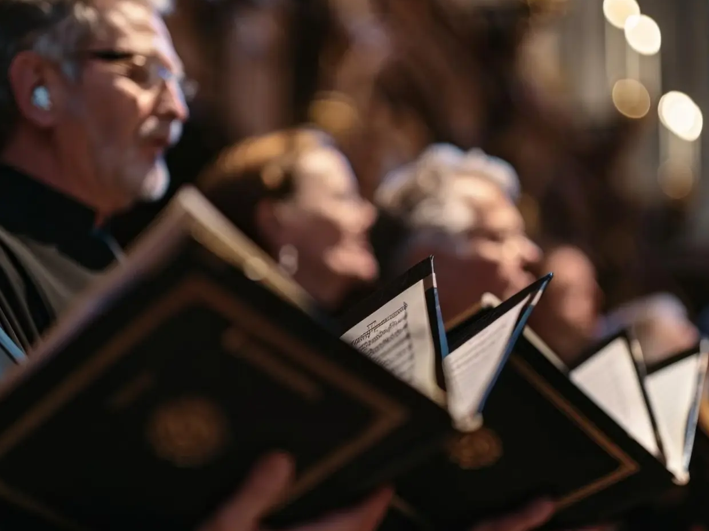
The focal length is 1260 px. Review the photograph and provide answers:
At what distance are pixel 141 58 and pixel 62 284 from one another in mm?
466

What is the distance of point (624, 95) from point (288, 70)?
7.82 meters

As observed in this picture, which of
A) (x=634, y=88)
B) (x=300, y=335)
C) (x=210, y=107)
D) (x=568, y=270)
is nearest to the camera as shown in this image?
(x=300, y=335)

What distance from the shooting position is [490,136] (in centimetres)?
845

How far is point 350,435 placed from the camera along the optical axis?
1.16 metres

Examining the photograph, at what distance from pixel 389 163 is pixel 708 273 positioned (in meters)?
7.20

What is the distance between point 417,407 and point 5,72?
4.93 feet

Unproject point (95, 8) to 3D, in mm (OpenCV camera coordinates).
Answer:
(-484, -482, 2358)

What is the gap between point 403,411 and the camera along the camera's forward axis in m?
1.14

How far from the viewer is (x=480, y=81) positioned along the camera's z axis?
8.29m

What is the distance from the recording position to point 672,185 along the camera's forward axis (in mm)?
12953

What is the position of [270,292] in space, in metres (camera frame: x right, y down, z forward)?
(-0.07, 0.02, 1.07)

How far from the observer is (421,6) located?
7419mm

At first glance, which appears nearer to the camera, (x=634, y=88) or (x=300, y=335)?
(x=300, y=335)

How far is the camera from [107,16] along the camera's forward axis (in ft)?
7.75

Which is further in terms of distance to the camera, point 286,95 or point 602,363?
point 286,95

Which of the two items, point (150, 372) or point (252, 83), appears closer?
point (150, 372)

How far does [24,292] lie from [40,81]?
19.1 inches

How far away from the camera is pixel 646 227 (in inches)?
476

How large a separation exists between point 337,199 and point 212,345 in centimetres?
208

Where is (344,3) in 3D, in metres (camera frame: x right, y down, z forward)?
(-0.05, -1.30, 6.22)

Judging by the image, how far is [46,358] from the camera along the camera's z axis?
1.09m

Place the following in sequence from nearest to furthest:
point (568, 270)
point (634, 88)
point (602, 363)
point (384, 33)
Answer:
point (602, 363) < point (568, 270) < point (384, 33) < point (634, 88)
